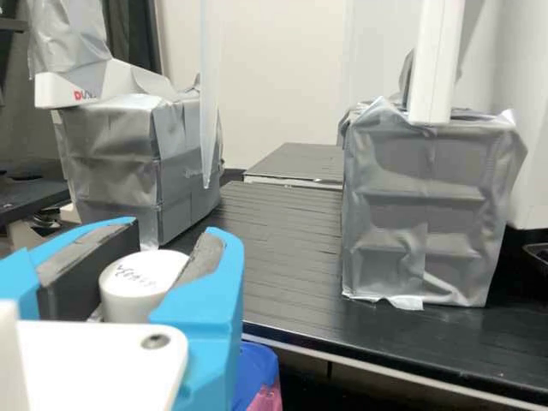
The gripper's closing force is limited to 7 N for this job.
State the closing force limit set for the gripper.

7 N

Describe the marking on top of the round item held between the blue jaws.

It has dark handwritten writing on its white top.

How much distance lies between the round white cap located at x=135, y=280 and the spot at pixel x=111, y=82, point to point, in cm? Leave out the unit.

25.3

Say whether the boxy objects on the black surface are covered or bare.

They are covered in silvery-grey sheeting or tape.

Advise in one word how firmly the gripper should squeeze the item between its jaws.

Gently

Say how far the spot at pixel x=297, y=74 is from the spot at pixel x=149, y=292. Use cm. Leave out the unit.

94.5

